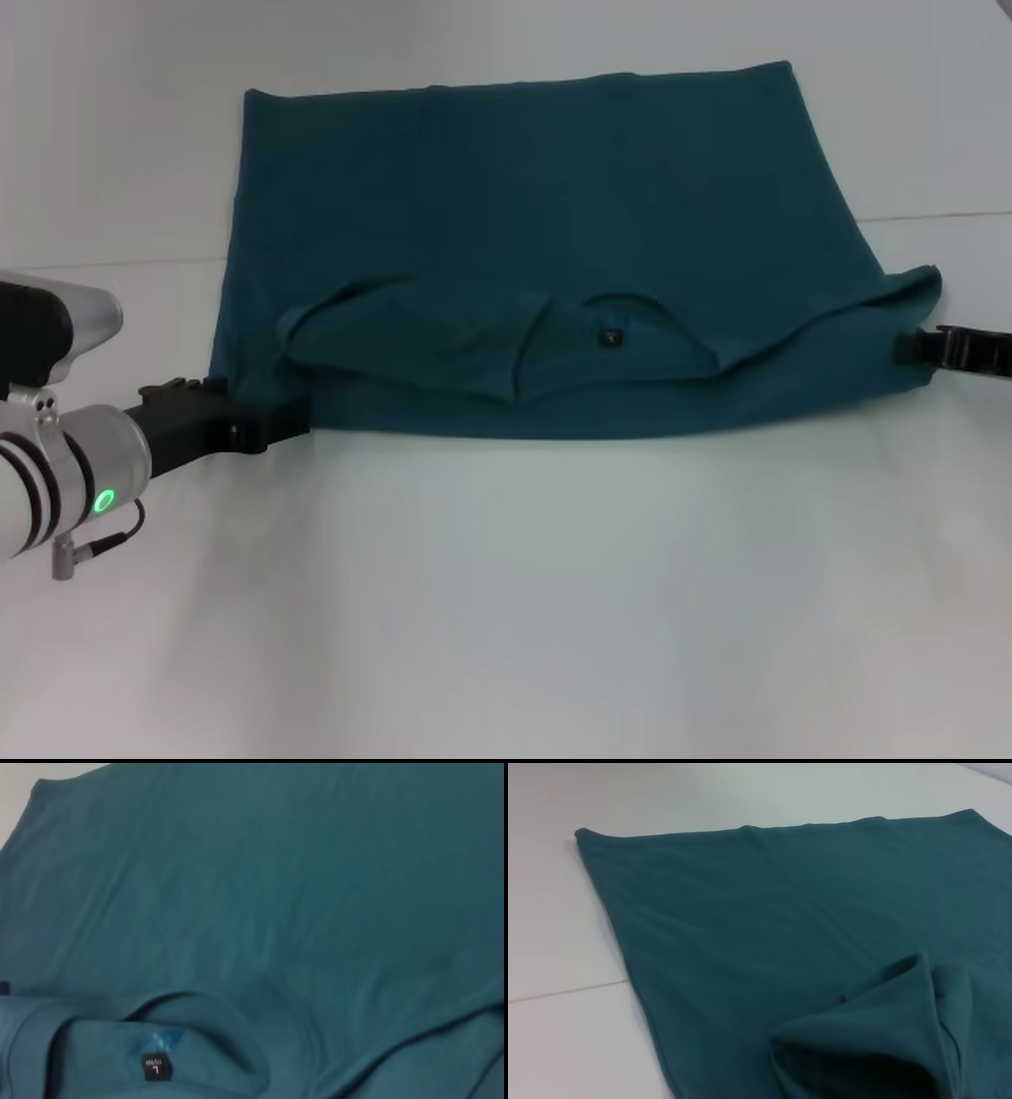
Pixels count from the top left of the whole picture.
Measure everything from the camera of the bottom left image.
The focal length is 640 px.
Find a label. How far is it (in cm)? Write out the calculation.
Pixel: (157, 1067)
Endpoints: (156, 1052), (156, 1080)
Size in the image = 1080 - 1052 = 28 px
Actual size: about 1.4 cm
Depth = focal length * actual size / size in the image = 640 * 1.4 / 28 = 32.0 cm
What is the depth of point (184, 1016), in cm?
37.0
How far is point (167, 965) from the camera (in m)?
0.41
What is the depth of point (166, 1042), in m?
0.36
